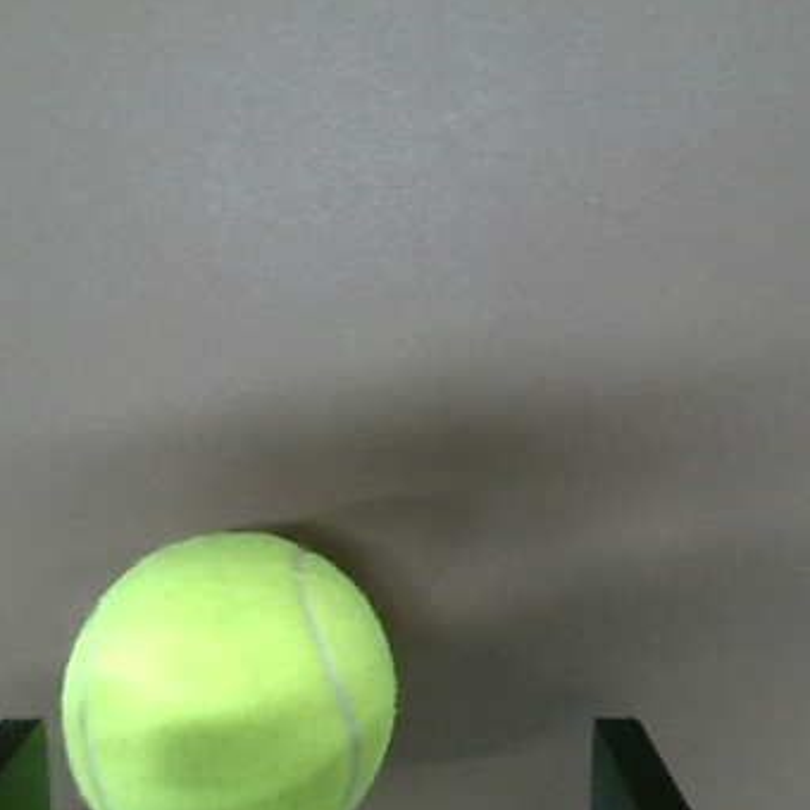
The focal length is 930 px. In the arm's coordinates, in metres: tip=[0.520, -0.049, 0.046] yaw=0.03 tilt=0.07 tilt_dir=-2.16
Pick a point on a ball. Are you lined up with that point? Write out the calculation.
Ball: at (229, 701)
Where the gripper would land: (324, 731)
Error right in the image ≈ -0.016 m
Error up in the image ≈ 0.006 m
Image right, in the arm's axes = (cos(yaw), sin(yaw)) = (cos(0.03), sin(0.03)) = (1.000, 0.030)
Image up, in the arm's axes = (-sin(yaw), cos(yaw)) = (-0.030, 1.000)
Move = error right × image right + error up × image up = -0.016 × (1.000, 0.030) + 0.006 × (-0.030, 1.000) = (-0.016, 0.006) m
Goal = tip + move = (0.520, -0.049) + (-0.016, 0.006) = (0.504, -0.043) m
Distance to move = √((-0.016)² + 0.006²) = 0.017 m
Lined up (within 0.02 m)? 0.017 < 0.02, so yes
